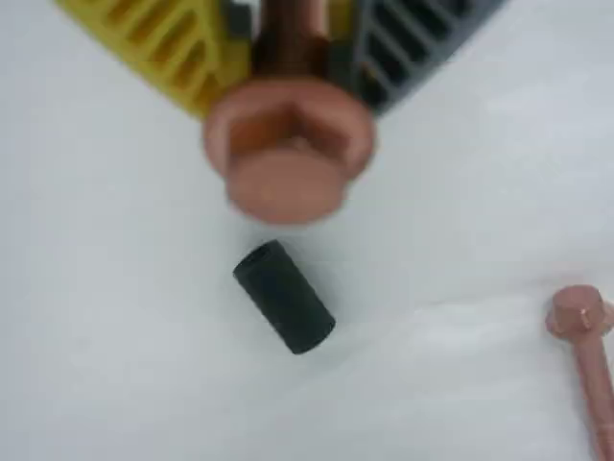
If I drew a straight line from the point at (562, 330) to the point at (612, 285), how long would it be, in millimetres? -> 50 millimetres
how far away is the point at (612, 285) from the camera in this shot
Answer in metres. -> 0.263 metres
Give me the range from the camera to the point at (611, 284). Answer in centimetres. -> 26.3 centimetres
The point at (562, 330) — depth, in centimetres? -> 24.6 centimetres
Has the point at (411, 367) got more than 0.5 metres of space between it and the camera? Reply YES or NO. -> NO
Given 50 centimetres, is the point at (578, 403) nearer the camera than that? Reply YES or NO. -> YES
